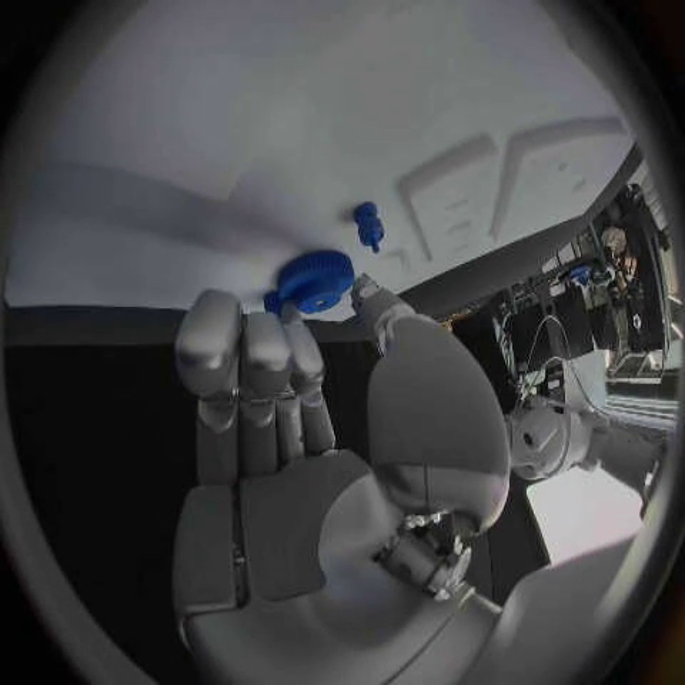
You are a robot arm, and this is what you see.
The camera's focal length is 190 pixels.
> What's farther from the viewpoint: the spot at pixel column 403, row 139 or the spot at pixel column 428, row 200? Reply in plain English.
The spot at pixel column 428, row 200 is farther.
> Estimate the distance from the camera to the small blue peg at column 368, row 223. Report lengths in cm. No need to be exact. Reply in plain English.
Close to 9 cm.
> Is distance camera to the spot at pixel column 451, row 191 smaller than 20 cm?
Yes
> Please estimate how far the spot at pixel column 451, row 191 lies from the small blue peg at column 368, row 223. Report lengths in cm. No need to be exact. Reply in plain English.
Roughly 5 cm.
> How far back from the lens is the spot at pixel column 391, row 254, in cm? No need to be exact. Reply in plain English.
Around 15 cm.
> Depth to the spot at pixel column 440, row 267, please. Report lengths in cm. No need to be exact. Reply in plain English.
It's roughly 20 cm from the lens.
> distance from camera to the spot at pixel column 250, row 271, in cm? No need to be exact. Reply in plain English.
12 cm.
